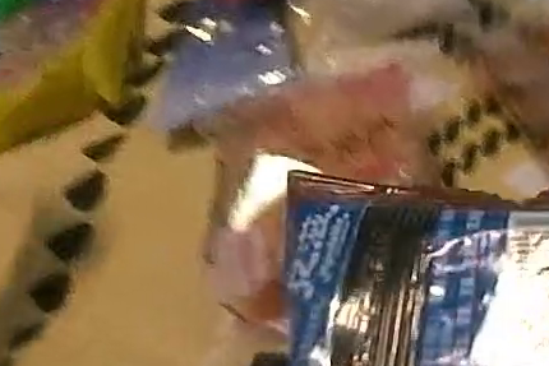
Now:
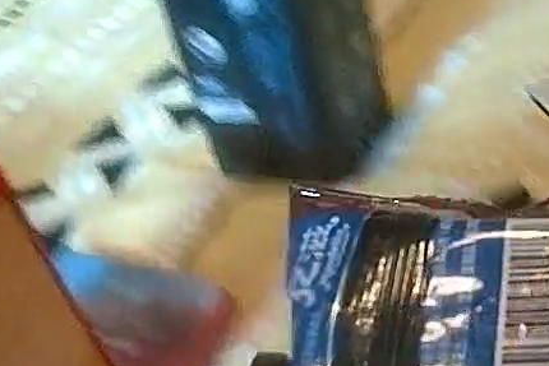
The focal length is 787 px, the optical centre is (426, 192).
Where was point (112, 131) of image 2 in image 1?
out of view
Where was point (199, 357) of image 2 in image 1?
out of view
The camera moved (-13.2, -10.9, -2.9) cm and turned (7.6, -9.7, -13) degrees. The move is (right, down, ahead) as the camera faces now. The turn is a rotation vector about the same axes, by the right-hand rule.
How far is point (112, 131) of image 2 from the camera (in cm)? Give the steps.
Match in image 1: out of view, so can't triangulate
Depth: about 55.0 cm
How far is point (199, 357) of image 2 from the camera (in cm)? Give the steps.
Match in image 1: out of view, so can't triangulate
Depth: about 37.4 cm
